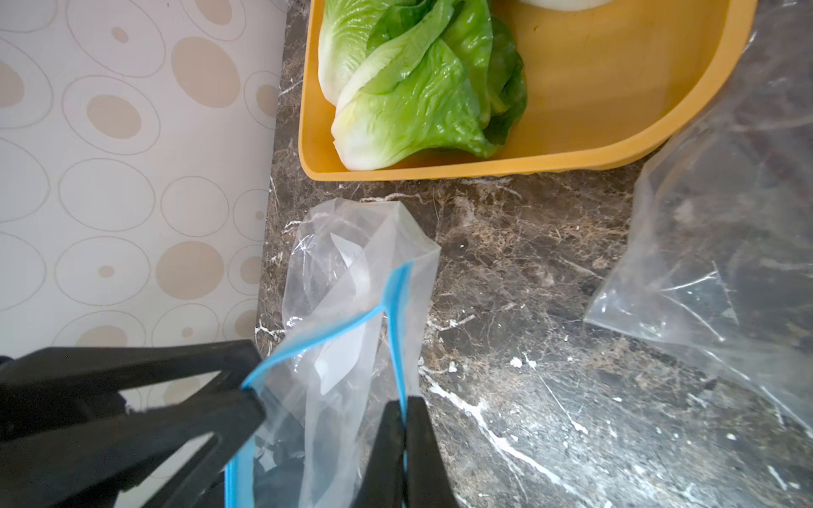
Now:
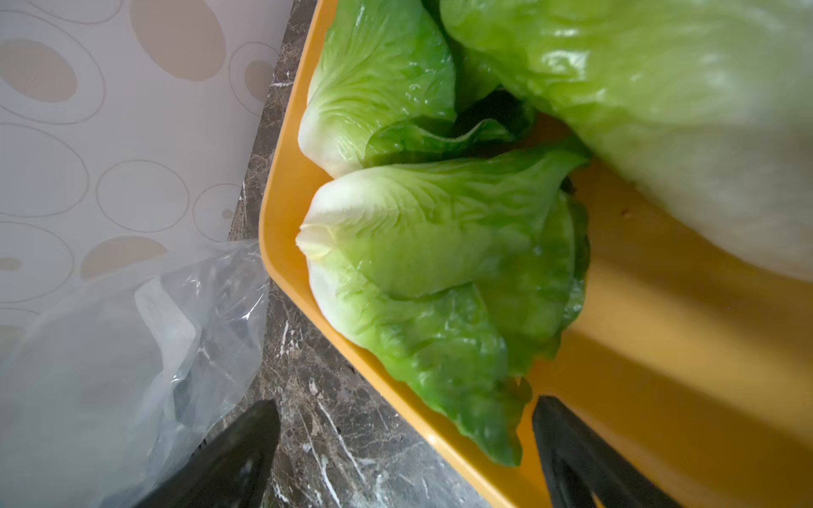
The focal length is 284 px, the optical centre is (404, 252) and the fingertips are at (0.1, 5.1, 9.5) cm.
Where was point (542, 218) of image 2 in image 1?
out of view
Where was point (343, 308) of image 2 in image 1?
[373, 139]
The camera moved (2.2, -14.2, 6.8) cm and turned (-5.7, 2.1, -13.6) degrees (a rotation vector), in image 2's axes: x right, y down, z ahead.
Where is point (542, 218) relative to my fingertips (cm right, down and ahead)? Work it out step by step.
Same point in image 1: out of view, so can't triangulate
Estimated depth ~ 9.0 cm
Right of the camera = (x - centre x) * depth / focal length = (542 - 404) * 9.0 / 284 = 4.4 cm
Down from the camera = (y - centre y) * depth / focal length = (218 - 252) * 9.0 / 284 = -1.1 cm
Offset = (right, down, depth) - fingertips = (4.4, -1.1, 9.0) - (0.1, 5.1, 9.5) = (4.3, -6.2, -0.5) cm
Between the fingers? no
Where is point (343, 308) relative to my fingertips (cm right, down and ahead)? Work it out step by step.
Same point in image 1: (373, 139)
Lens distortion: small
Corrected for the turn = (373, 139) rotated by (5.7, -2.1, 13.6) degrees = (393, 99)
Parallax in y = 99 - 308 = -209 px
Pixels from centre = 99 - 252 = -153 px
Depth = (focal length * move down - pixels from centre * move ahead) / parallax = (284 * (-14.2) - (-153) * 6.8) / (-209) = (-4032.8 - (-1040.4)) / (-209) = -2992.4 / (-209) = 14.3 cm
Right of the camera ~ -3.1 cm
Down from the camera ~ 2.6 cm
Offset = (right, down, depth) - fingertips = (-3.1, 2.6, 14.3) - (0.1, 5.1, 9.5) = (-3.2, -2.5, 4.8) cm
Between the fingers? no
